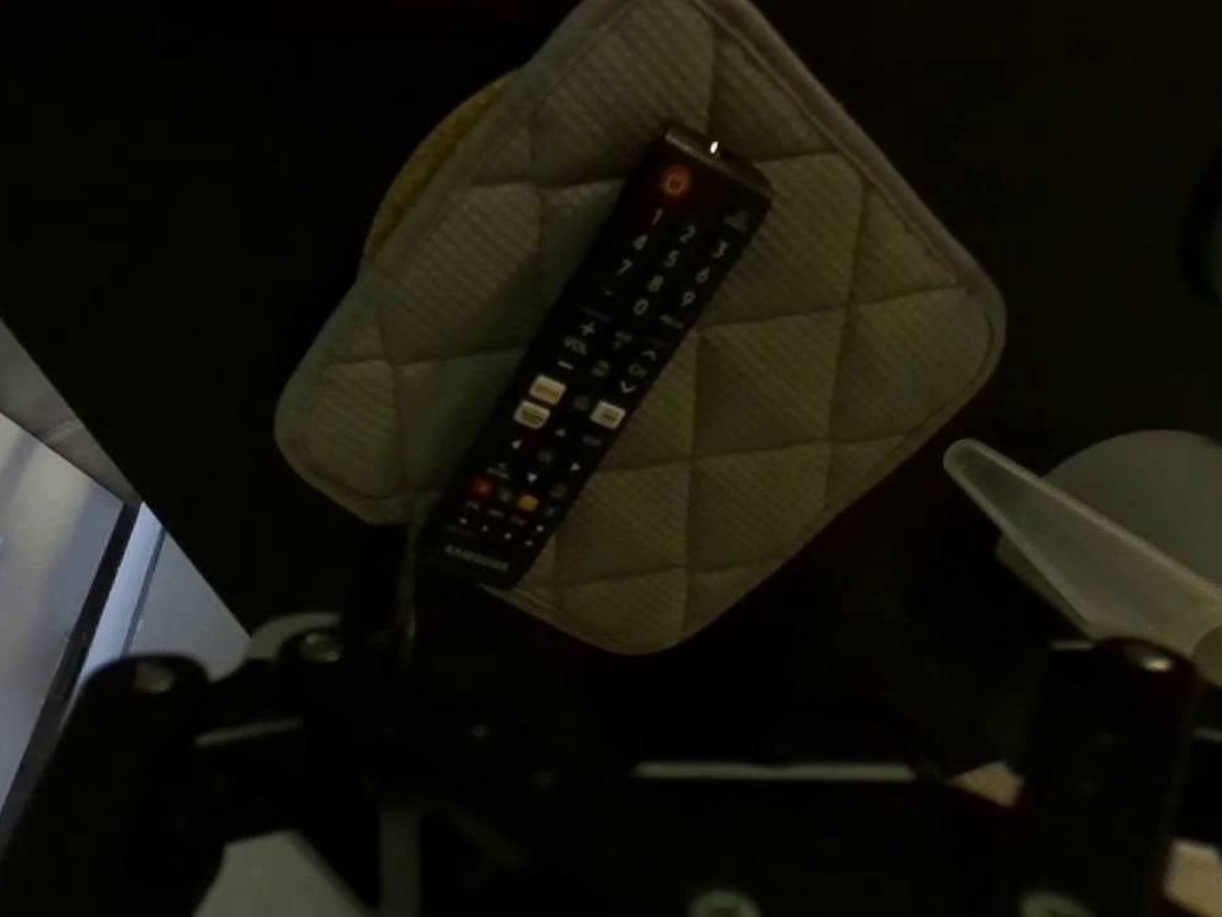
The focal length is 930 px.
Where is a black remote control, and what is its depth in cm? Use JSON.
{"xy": [694, 201], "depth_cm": 27.0}
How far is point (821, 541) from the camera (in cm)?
38.6
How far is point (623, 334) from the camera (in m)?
0.288
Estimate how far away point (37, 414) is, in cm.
113.7
